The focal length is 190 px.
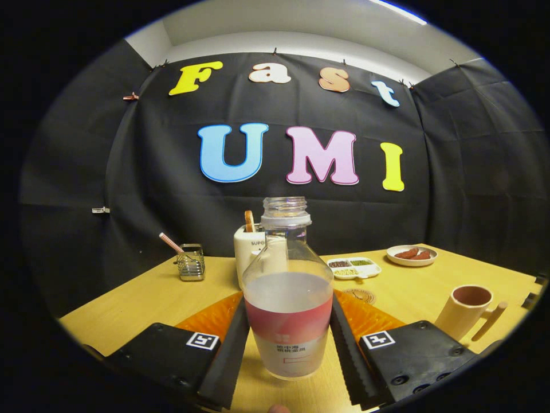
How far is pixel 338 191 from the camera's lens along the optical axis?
2.708 ft

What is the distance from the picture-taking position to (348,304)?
106mm

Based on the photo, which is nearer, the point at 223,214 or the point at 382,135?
the point at 223,214

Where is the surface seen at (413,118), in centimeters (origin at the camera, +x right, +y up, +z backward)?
(94.9, 74.1, -91.7)

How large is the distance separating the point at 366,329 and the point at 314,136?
2.879ft

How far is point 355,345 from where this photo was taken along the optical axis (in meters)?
0.060

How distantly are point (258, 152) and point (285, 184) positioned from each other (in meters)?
0.195

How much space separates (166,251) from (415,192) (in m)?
1.387

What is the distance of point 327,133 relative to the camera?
823 millimetres

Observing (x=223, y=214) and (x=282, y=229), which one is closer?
(x=282, y=229)

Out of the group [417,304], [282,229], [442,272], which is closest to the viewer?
[282,229]

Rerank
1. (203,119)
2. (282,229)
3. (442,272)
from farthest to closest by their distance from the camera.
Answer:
(203,119) > (442,272) > (282,229)

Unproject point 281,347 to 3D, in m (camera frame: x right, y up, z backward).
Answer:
(0.001, -0.109, -0.092)

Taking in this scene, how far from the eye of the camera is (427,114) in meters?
0.871

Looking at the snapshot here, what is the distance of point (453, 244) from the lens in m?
0.741

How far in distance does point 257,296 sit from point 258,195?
692mm

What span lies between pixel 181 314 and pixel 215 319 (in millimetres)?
305

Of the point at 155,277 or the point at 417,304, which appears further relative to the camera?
the point at 155,277

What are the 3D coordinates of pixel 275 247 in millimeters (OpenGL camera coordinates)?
(0, -28, -109)

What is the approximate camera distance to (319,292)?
96 millimetres

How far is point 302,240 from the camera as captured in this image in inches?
4.39

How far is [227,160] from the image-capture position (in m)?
0.763

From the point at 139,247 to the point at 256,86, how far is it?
106.9cm
